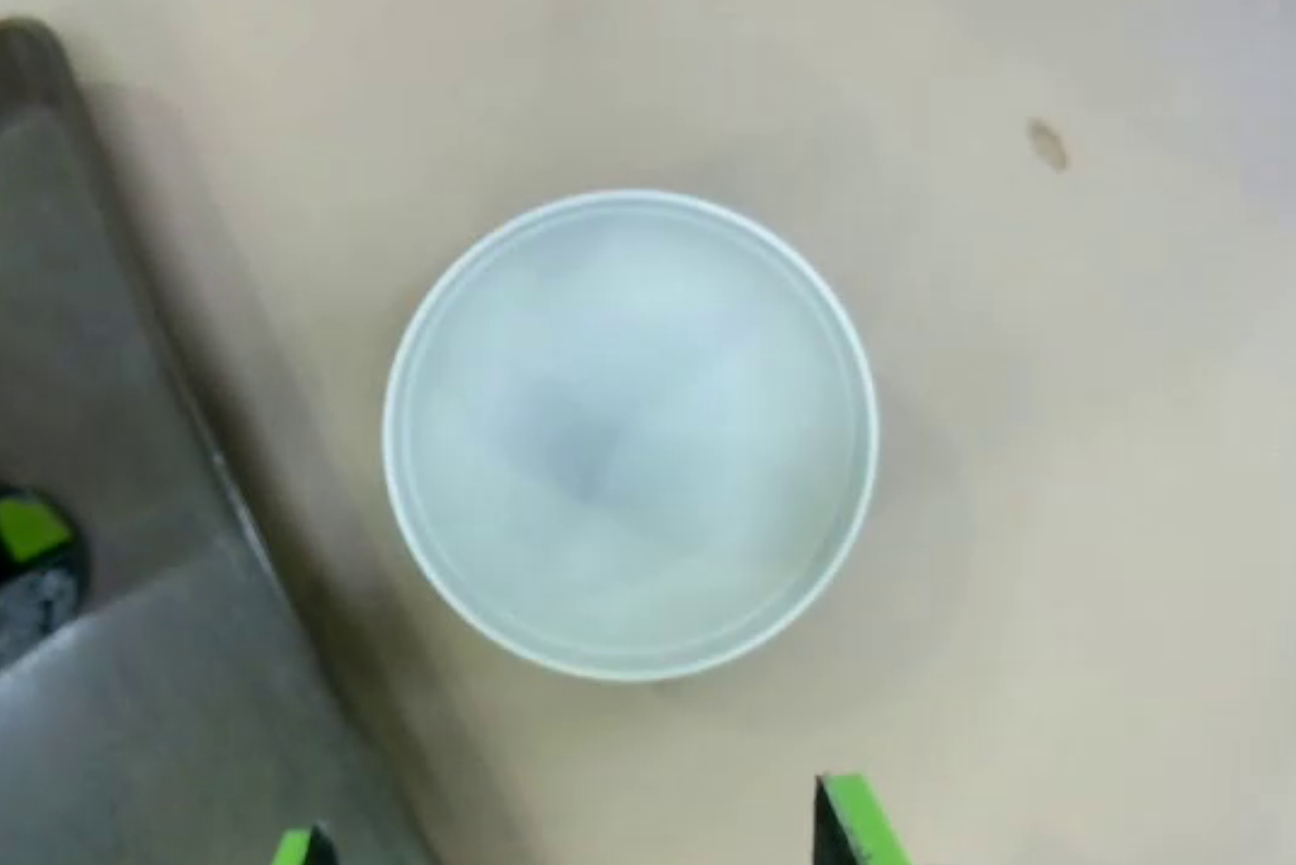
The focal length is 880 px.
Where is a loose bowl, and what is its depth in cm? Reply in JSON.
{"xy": [633, 432], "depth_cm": 23.8}
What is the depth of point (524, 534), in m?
0.25
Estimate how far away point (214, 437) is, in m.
0.24
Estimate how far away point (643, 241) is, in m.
0.21
